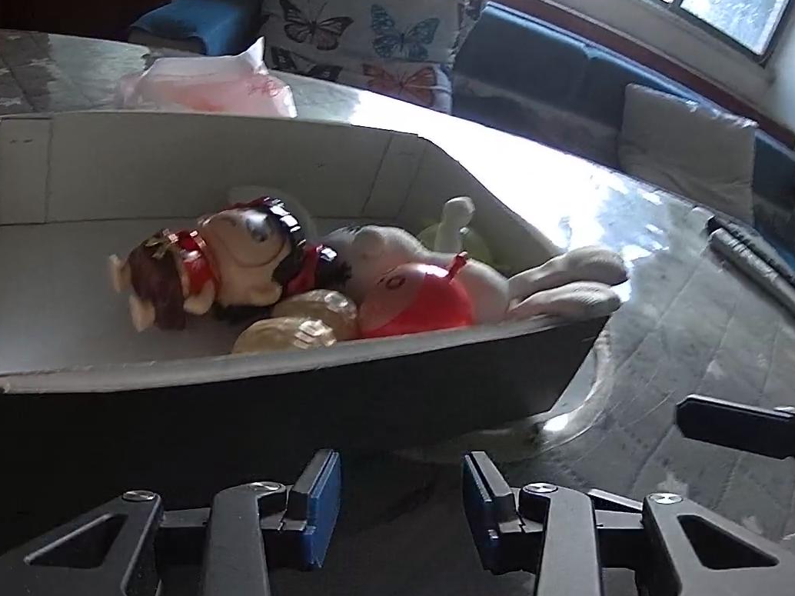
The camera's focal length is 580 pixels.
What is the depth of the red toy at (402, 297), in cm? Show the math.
Actual size ≈ 4.3 cm
Edges: (362, 303), (465, 289)
Size in the image = √((465 − 362)² + (303 − 289)²) = 104 px
Depth = focal length × actual size / size in the image = 580 × 4.3 / 104 = 24.0 cm
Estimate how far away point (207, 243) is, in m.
0.246
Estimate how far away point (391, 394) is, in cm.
20.9
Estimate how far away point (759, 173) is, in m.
1.980
